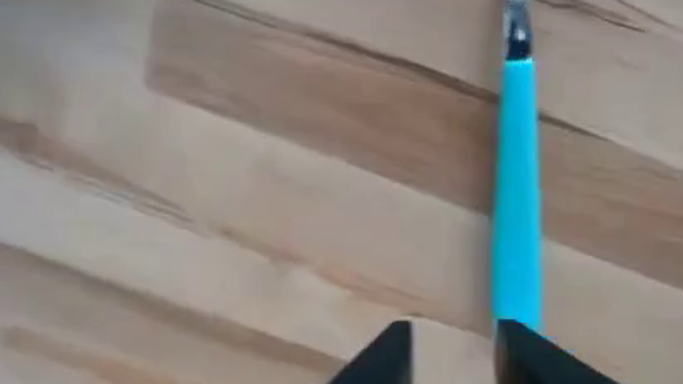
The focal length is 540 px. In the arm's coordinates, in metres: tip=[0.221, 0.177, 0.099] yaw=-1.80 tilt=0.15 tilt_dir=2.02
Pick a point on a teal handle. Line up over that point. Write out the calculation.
Teal handle: at (519, 205)
Spot straight below the gripper: (468, 173)
Error right in the picture ~ 0.020 m
Error up in the picture ~ -0.011 m
Picture right, in the arm's axes = (cos(yaw), sin(yaw)) = (cos(-1.80), sin(-1.80)) = (-0.227, -0.974)
Picture up, in the arm's axes = (-sin(yaw), cos(yaw)) = (0.974, -0.227)
Move = error right * picture right + error up * picture up = 0.020 * (-0.227, -0.974) + (-0.011) * (0.974, -0.227) = (-0.015, -0.017) m
Target = tip + move = (0.221, 0.177) + (-0.015, -0.017) = (0.206, 0.160) m
Length of the move = sqrt((-0.015)**2 + (-0.017)**2) = 0.023 m
Already lined up (within 0.02 m)? 0.023 >= 0.02, so no
